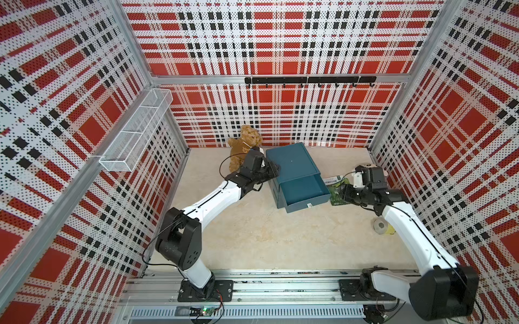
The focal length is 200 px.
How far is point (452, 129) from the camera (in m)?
0.733
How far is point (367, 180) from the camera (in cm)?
64.5
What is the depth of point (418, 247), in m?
0.445
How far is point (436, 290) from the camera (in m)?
0.384
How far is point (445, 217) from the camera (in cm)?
76.5
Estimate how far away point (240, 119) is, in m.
1.133
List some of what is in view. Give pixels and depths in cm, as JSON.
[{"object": "teal drawer cabinet", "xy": [299, 182], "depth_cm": 81.1}, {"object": "brown teddy bear", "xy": [250, 137], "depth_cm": 111.7}]
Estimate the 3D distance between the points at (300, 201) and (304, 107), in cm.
56.6
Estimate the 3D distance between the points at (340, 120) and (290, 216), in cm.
62.5
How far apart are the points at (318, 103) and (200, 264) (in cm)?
91.2
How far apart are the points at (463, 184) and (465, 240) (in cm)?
19.5
